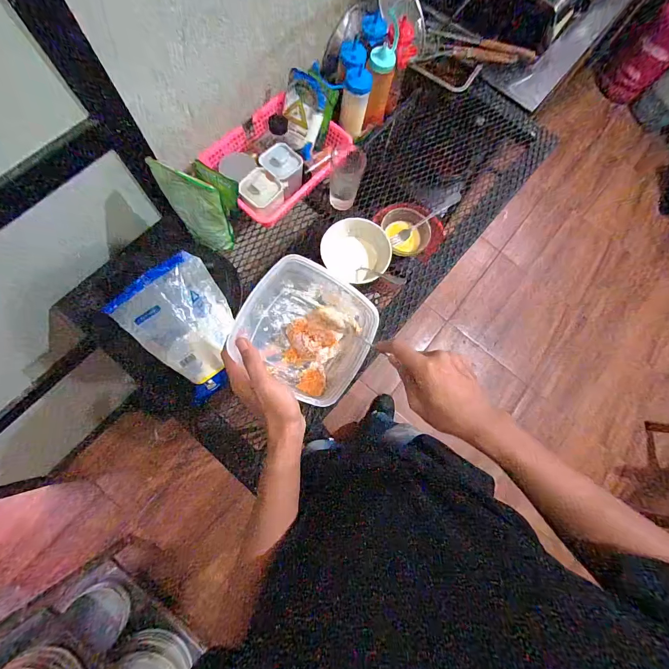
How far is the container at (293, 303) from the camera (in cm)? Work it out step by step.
Opposite edges: (248, 295), (362, 365)
Physical size: about 18.1 cm
Apparent size = sqrt((362 - 248)^2 + (365 - 295)^2) = 134 px
Focal length: about 330 px
Distance from the camera = focal length * physical size / apparent size = 330 * 18.1 / 134 = 44.6 cm
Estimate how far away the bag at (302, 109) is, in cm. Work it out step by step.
Opposite edges: (311, 74), (295, 150)
Physical size: about 18.9 cm
Apparent size = sqrt((311 - 295)^2 + (150 - 74)^2) = 78 px
Distance from the camera = focal length * physical size / apparent size = 330 * 18.9 / 78 = 80.0 cm
